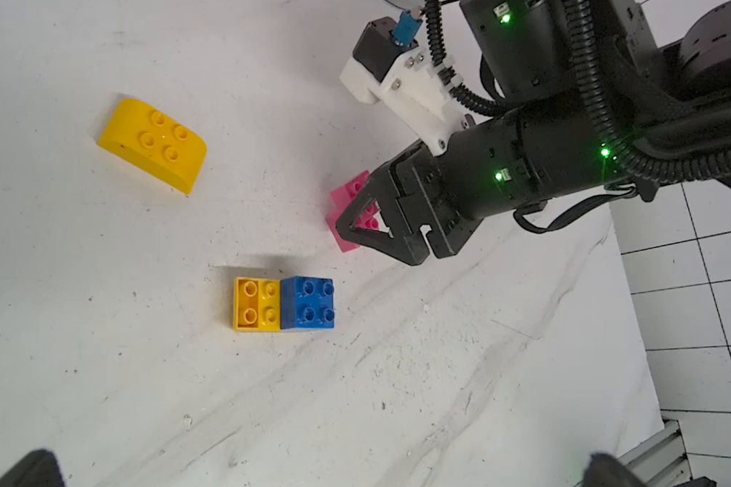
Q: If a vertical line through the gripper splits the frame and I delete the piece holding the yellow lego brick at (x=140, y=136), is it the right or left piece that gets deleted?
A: left
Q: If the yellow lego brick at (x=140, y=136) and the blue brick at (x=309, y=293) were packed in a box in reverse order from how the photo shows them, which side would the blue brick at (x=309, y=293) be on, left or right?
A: left
